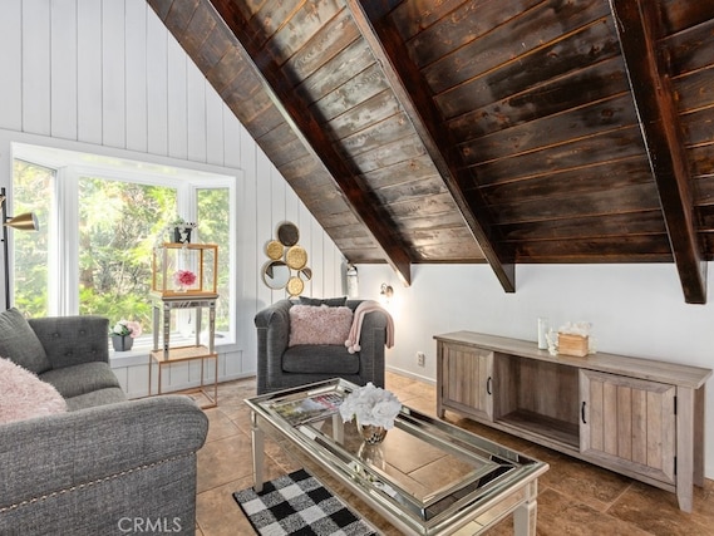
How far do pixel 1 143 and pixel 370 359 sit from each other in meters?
2.92

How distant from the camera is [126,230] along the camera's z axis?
3275 millimetres

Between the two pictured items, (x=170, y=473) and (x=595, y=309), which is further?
(x=595, y=309)

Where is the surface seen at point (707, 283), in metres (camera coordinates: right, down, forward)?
(1.86, 0.08, 2.16)

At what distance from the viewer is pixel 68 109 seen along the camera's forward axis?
2.72 metres

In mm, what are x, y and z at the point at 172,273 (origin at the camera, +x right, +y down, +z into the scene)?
(-1544, 43, 3167)

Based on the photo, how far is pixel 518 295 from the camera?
2.99 meters

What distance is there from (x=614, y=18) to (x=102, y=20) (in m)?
3.35

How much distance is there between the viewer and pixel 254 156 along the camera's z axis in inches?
146

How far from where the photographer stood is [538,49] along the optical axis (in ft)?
5.87

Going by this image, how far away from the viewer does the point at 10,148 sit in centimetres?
251

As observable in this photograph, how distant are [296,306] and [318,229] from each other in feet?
4.10

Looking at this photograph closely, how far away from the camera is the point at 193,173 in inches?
134

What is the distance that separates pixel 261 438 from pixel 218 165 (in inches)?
98.9

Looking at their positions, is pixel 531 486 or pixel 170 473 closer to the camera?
pixel 170 473

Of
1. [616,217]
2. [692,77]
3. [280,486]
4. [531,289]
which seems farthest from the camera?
[531,289]

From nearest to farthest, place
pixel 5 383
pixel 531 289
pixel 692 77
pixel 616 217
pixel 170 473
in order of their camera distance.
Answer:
pixel 170 473, pixel 5 383, pixel 692 77, pixel 616 217, pixel 531 289

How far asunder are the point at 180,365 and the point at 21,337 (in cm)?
144

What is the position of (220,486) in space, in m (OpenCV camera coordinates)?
(-0.70, 1.12, 1.95)

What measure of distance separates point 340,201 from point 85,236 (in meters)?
2.17

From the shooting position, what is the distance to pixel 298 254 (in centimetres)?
395

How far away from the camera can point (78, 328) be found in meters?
2.37

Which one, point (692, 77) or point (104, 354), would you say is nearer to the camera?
point (692, 77)
